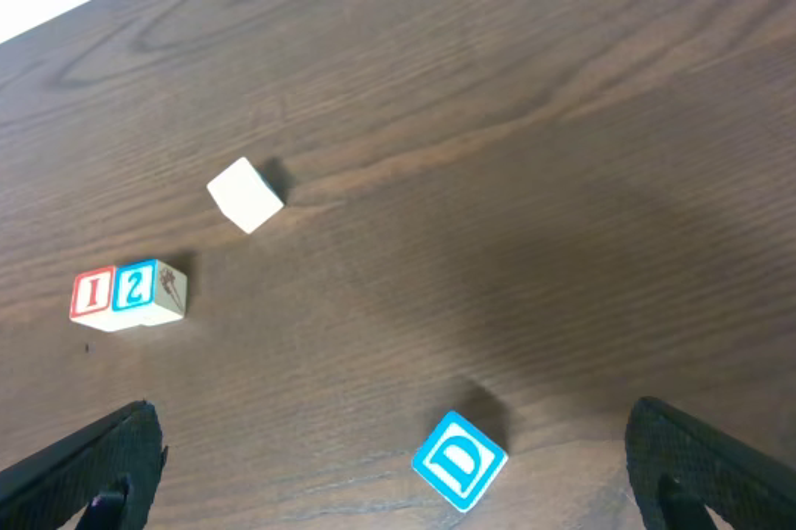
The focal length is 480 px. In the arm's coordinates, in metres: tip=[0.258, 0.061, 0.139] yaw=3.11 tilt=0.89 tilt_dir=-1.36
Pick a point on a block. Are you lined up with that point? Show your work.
Block: at (460, 458)
Going straight down, the gripper lands at: (469, 461)
Gap right in the picture ≈ -0.004 m
Gap up in the picture ≈ 0.001 m
Picture right, in the arm's axes = (cos(yaw), sin(yaw)) = (cos(3.11), sin(3.11)) = (-1.000, 0.032)
Picture up, in the arm's axes = (-sin(yaw), cos(yaw)) = (-0.032, -1.000)
Move = gap right × picture right + gap up × picture up = -0.004 × (-1.000, 0.032) + 0.001 × (-0.032, -1.000) = (0.004, -0.001) m
Target = tip + move = (0.258, 0.061) + (0.004, -0.001) = (0.262, 0.060) m
Length of the move = √(0.004² + (-0.001)²) = 0.004 m
Lined up (within 0.02 m)? 0.004 < 0.02, so yes
